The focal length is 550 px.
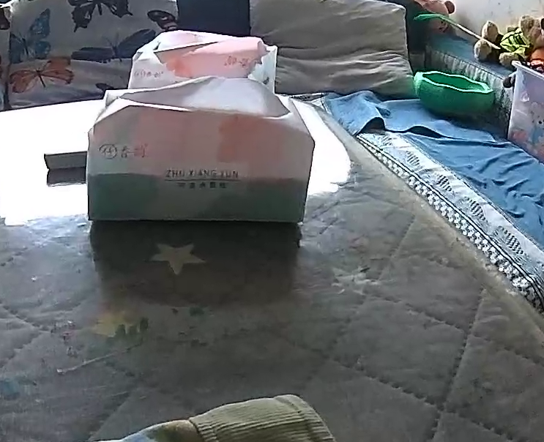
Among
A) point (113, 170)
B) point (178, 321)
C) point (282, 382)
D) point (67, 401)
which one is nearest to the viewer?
point (67, 401)

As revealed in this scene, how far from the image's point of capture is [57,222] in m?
0.29

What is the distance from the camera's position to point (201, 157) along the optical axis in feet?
0.92

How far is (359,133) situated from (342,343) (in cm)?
127.4

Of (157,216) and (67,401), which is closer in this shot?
(67,401)

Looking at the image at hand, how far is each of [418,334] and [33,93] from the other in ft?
5.30

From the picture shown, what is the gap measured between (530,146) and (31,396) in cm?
158.2

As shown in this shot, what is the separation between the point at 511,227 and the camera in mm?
1049

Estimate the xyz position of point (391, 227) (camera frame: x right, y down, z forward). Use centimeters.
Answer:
(7.1, 0.3, 32.3)

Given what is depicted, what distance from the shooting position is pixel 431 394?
0.665ft

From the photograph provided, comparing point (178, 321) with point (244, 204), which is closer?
point (178, 321)

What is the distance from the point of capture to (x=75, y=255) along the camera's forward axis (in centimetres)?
26.7

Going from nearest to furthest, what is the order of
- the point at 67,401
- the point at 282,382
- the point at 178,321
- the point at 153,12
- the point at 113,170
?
the point at 67,401 → the point at 282,382 → the point at 178,321 → the point at 113,170 → the point at 153,12

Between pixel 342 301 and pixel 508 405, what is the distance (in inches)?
3.60

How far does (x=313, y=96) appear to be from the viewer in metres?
1.74

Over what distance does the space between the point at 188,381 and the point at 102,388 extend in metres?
0.03

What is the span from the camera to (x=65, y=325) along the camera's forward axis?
21.9cm

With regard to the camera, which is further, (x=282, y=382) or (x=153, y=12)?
(x=153, y=12)

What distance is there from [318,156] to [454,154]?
3.495ft

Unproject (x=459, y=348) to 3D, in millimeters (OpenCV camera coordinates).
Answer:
(85, 55, 231)

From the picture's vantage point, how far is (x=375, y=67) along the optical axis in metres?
1.84

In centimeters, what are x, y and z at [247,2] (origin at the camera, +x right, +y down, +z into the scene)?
(-9.0, -80.3, 187.2)

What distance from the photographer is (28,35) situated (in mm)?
1585
